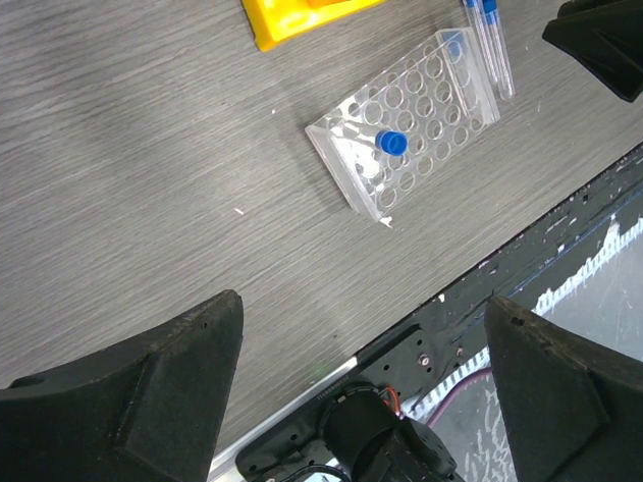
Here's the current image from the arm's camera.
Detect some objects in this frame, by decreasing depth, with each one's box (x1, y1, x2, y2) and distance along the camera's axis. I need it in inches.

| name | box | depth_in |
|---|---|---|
| blue-capped test tube | [482, 0, 515, 100] | 14.9 |
| blue-capped test tube | [331, 121, 408, 157] | 9.7 |

